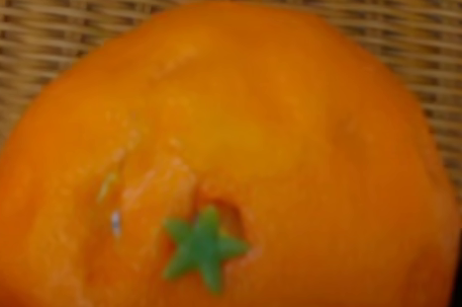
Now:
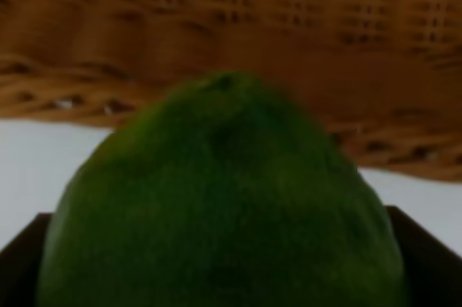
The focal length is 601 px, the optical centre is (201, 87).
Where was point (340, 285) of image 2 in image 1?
moved
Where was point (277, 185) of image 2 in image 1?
moved
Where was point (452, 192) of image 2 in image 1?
out of view
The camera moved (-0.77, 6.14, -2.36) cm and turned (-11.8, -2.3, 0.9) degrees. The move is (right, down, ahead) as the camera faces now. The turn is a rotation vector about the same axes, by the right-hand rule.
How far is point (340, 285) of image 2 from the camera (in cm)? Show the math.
Match in image 1: it moved, so can't triangulate
Depth ≈ 9.3 cm
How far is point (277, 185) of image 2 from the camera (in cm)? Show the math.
Match in image 1: it moved, so can't triangulate
Depth ≈ 9.6 cm
